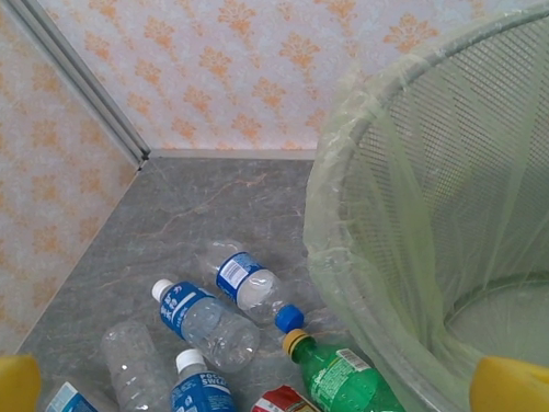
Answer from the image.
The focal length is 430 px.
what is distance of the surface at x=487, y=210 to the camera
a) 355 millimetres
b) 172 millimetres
a)
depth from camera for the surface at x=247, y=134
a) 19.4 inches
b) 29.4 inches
b)
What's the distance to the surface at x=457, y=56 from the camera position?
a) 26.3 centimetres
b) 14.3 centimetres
a)
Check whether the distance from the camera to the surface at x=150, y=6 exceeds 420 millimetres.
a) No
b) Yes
b)
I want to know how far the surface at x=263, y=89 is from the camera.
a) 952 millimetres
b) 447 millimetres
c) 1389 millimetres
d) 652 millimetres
d)
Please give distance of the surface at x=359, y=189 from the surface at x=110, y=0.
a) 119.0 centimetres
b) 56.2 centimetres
b)
